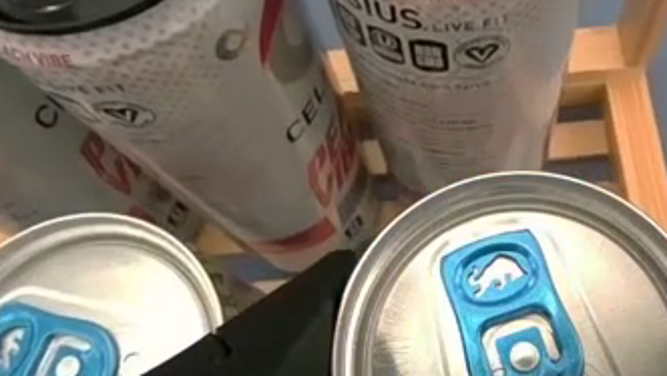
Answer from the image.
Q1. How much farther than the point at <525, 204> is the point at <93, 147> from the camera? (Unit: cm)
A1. Approximately 10.7 cm.

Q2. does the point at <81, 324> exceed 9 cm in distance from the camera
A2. Yes.

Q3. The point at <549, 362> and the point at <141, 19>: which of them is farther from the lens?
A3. The point at <141, 19> is the more distant one.

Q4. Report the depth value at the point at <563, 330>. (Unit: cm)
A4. It's 8.6 cm away.

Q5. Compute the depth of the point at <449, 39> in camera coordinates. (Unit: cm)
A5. Roughly 11.9 cm.

